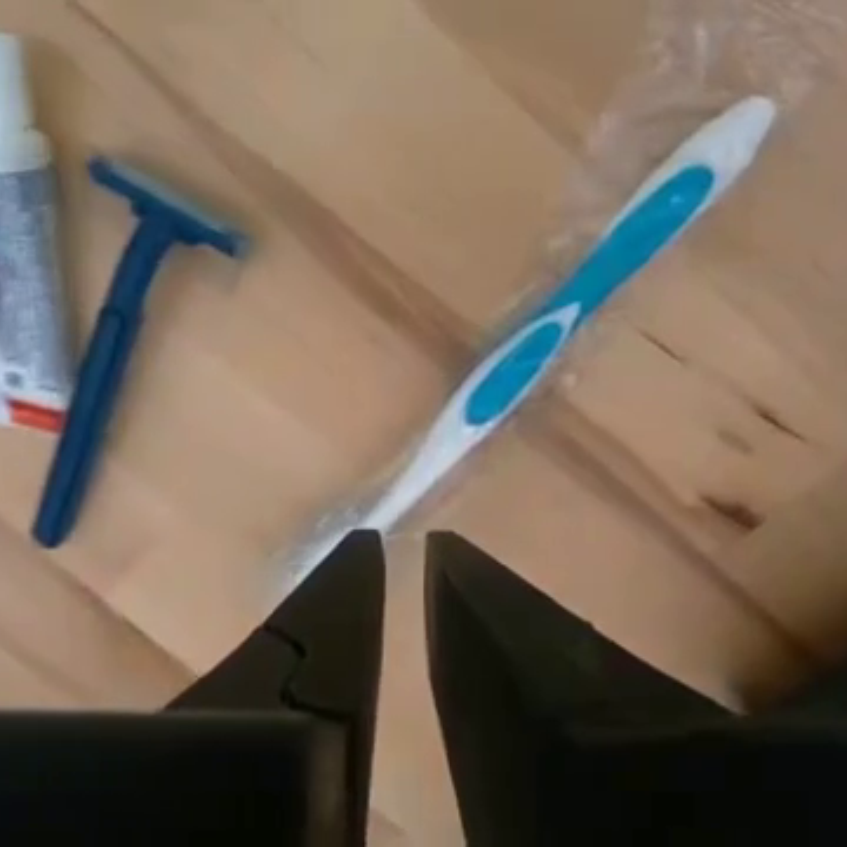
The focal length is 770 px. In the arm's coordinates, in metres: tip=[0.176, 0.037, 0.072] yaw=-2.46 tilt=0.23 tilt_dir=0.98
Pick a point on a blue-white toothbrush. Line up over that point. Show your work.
Blue-white toothbrush: at (702, 168)
Where the gripper would land: (464, 361)
Gap right in the image ≈ 0.045 m
Gap up in the image ≈ 0.046 m
Image right, in the arm's axes = (cos(yaw), sin(yaw)) = (cos(-2.46), sin(-2.46)) = (-0.777, -0.630)
Image up, in the arm's axes = (-sin(yaw), cos(yaw)) = (0.630, -0.777)
Move = gap right × image right + gap up × image up = 0.045 × (-0.777, -0.630) + 0.046 × (0.630, -0.777) = (-0.006, -0.064) m
New position = tip + move = (0.176, 0.037) + (-0.006, -0.064) = (0.170, -0.027) m
Distance to move = √((-0.006)² + (-0.064)²) = 0.064 m
Lined up before moving (within 0.02 m)? 0.064 ≥ 0.02, so no
